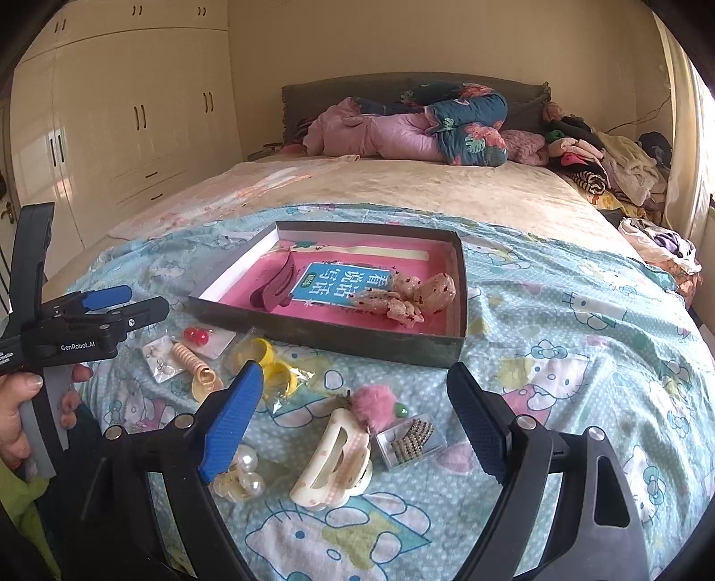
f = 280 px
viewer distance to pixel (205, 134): 2083 mm.
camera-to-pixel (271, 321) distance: 256 mm.
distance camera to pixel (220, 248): 473 mm.
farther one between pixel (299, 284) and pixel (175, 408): Pixel (299, 284).
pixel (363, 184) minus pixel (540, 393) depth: 589 mm.
